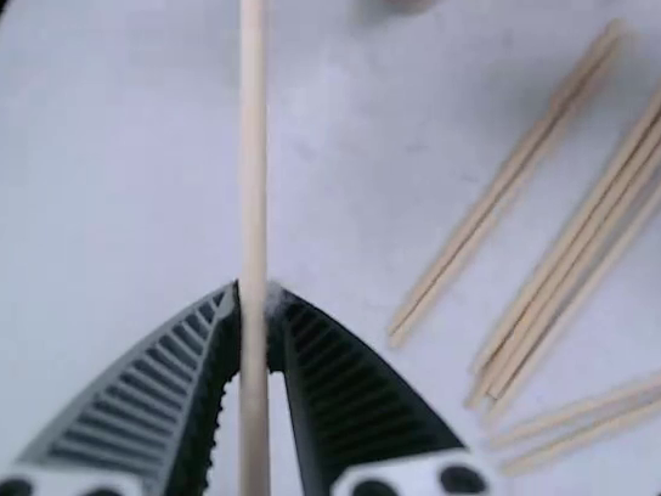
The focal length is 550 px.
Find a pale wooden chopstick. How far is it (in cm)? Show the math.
Pixel: (600, 46)
Endpoints: (389, 333), (619, 21)
Size in pixels = √((619 − 389)² + (333 − 21)²) = 388 px
Real size ≈ 19.2 cm
Distance = focal length × real size ÷ size in pixels = 550 × 19.2 ÷ 388 = 27.2 cm
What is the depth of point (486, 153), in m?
0.284
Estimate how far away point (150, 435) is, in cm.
8.4
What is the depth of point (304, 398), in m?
0.096
